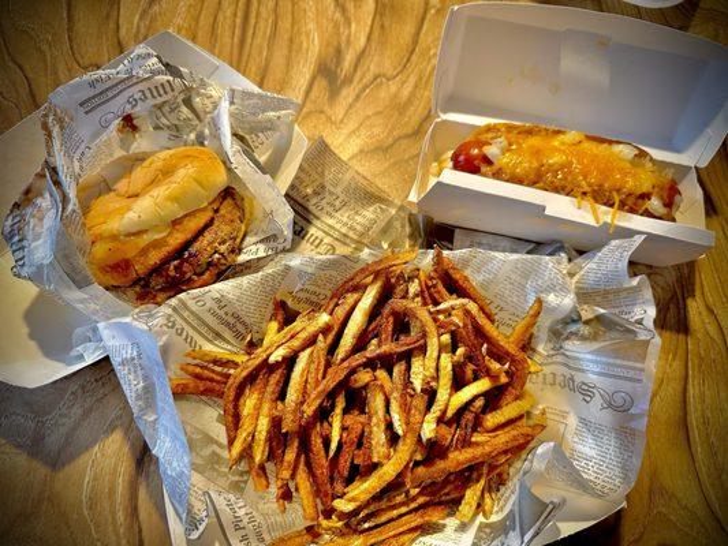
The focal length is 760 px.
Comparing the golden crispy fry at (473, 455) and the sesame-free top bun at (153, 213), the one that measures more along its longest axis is the sesame-free top bun.
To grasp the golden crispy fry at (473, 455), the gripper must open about 1 cm.
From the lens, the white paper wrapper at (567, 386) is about 46 cm away.
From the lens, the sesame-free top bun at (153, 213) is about 47 cm away.
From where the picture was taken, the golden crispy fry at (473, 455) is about 41 cm away.
